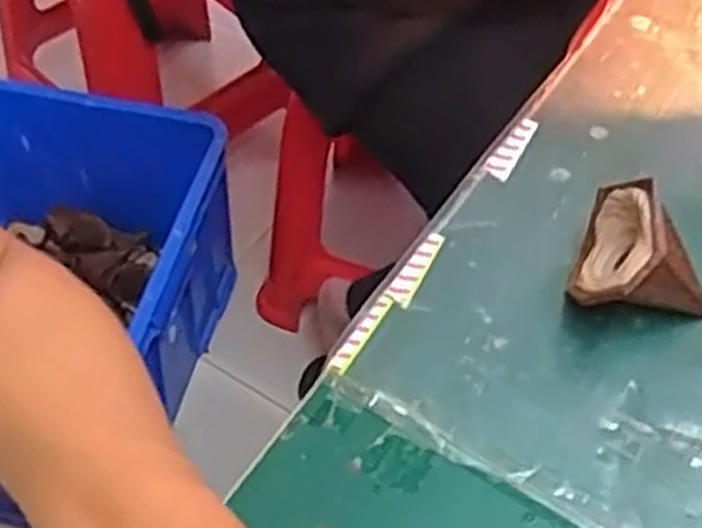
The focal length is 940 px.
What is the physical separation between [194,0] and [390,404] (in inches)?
53.49

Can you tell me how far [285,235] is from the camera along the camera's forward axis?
1.276m

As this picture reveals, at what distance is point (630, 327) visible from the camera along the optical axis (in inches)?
18.69

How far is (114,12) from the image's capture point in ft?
3.997

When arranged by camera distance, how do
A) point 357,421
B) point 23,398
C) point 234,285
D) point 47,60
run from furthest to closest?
point 47,60 > point 234,285 > point 357,421 > point 23,398

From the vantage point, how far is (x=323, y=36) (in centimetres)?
89.0

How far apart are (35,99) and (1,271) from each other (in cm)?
90.0

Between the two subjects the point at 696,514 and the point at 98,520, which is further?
the point at 696,514

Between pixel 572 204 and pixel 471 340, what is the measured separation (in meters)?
0.108

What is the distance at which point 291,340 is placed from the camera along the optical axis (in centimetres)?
135.7

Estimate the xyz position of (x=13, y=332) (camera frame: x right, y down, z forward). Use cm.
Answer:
(-12.8, 2.6, 34.8)

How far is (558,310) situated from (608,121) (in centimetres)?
14.4

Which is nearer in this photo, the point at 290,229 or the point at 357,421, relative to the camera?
the point at 357,421

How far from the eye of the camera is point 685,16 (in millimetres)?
624

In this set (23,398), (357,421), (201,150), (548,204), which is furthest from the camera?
(201,150)

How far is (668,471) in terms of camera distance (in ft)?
1.389

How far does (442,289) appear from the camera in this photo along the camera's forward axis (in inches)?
19.16

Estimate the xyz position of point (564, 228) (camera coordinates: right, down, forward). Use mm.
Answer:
(112, -18, 510)

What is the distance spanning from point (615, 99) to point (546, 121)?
0.047 m

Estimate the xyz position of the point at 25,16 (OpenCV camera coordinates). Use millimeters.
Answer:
(-513, -390, 1477)

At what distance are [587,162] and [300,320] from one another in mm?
855

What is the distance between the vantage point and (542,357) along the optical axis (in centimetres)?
46.0
